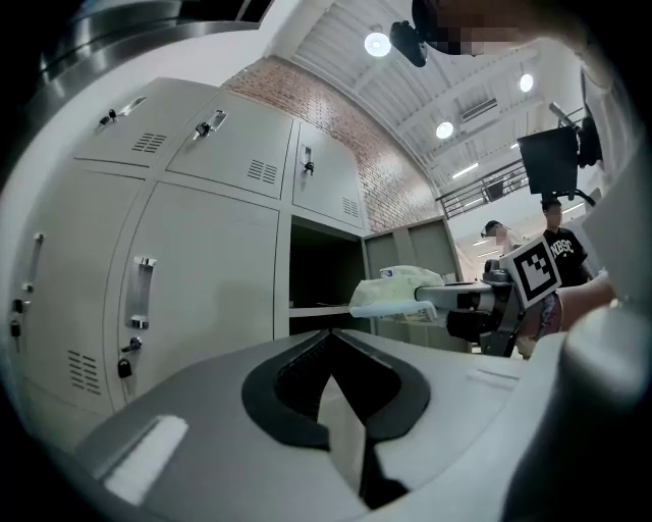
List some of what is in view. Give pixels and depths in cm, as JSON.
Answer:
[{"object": "bag", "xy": [399, 292], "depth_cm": 21.8}]

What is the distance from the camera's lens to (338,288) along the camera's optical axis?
0.56m

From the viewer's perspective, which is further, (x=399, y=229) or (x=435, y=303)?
(x=399, y=229)

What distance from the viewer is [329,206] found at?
432 millimetres

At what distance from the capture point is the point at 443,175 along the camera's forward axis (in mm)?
3968

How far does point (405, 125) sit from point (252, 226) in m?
4.86

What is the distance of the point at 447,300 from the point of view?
0.17 m

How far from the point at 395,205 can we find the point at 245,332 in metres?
2.12

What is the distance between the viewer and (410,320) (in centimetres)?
19.2

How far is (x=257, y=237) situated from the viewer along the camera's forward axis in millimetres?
281

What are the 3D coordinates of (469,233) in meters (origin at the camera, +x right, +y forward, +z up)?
(4.002, 3.387, 0.706)

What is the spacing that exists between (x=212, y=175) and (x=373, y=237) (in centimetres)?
44.7

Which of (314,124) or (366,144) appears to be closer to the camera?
(314,124)

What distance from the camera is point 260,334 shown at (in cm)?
23.4

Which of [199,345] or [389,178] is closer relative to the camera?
[199,345]

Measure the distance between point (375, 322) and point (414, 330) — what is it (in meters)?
0.11

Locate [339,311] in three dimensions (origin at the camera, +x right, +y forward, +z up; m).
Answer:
(0.035, 0.404, -0.143)

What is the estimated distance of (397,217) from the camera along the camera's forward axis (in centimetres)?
178.9
